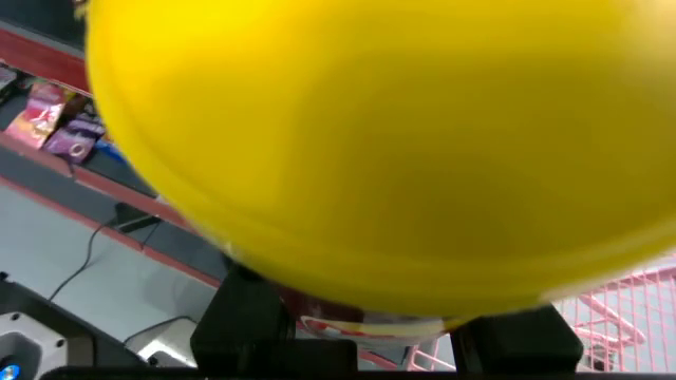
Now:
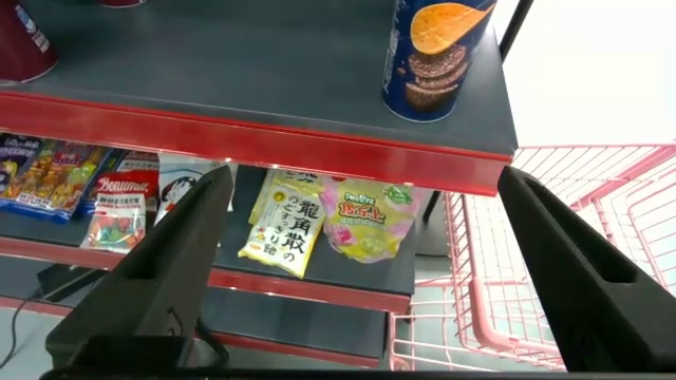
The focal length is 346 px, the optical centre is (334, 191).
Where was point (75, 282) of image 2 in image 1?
[139, 221]
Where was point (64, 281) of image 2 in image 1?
[132, 218]
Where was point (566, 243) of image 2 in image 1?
on the gripper
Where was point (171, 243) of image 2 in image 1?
on the gripper
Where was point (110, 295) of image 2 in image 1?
on the gripper
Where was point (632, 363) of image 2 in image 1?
on the gripper
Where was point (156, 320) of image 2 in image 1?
on the gripper
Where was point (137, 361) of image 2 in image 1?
on the gripper
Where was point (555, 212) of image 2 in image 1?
on the gripper
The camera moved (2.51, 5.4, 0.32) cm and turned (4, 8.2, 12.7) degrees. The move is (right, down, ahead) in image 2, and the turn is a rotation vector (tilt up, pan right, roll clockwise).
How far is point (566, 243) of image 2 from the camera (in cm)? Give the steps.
Same point in image 1: it moves with the camera, so can't triangulate
Depth ≈ 8.7 cm
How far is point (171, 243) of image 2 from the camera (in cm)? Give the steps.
Same point in image 1: it moves with the camera, so can't triangulate
Depth ≈ 8.7 cm
